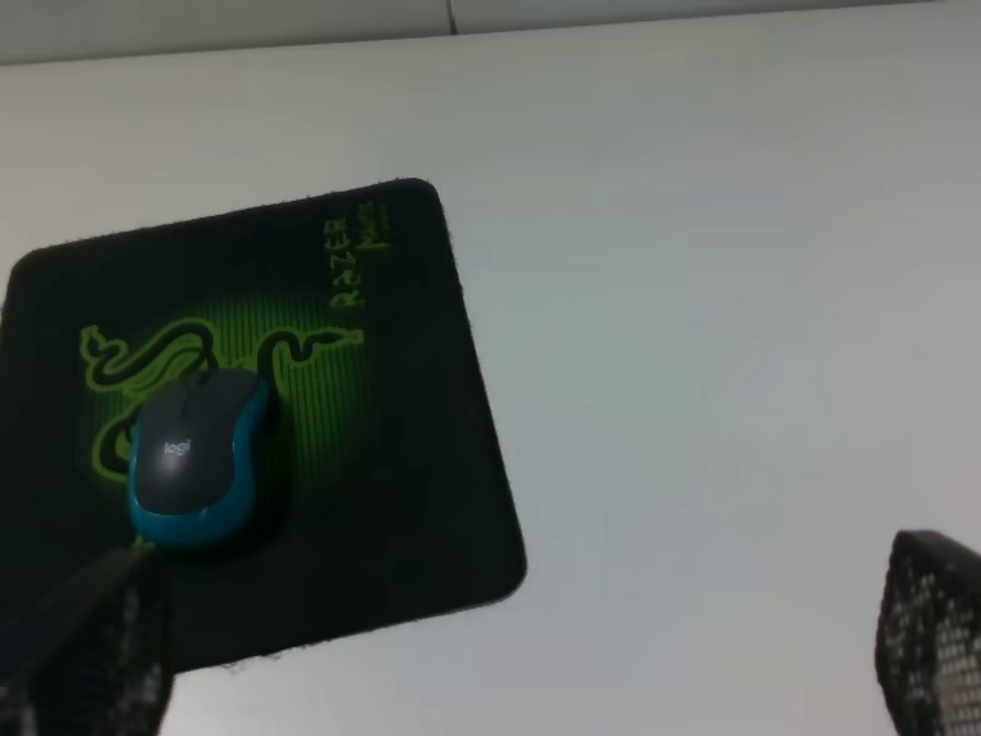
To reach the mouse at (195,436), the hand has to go left.
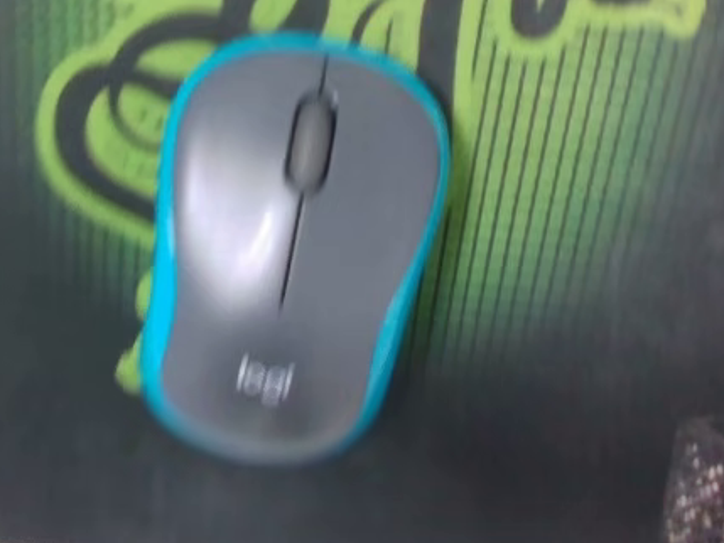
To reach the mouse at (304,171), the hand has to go right.
